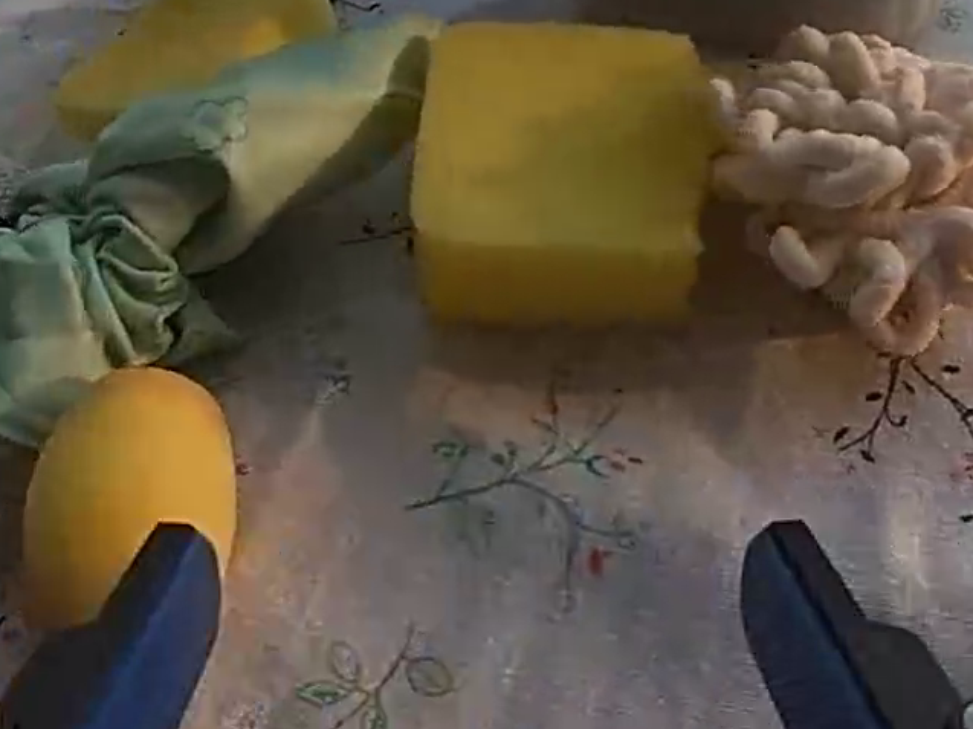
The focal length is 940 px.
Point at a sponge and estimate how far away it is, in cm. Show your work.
Location: (564, 149)
Endpoints: (414, 167), (705, 184)
Size in pixels = √((705 − 414)² + (184 − 167)²) = 291 px
Real size ≈ 5.8 cm
Distance = focal length × real size ÷ size in pixels = 940 × 5.8 ÷ 291 = 18.7 cm
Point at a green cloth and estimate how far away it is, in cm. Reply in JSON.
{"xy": [12, 320], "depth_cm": 16.8}
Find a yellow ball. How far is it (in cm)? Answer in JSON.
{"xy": [139, 451], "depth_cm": 15.3}
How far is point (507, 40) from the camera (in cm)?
20.5
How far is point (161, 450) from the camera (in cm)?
15.5
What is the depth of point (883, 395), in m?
0.17
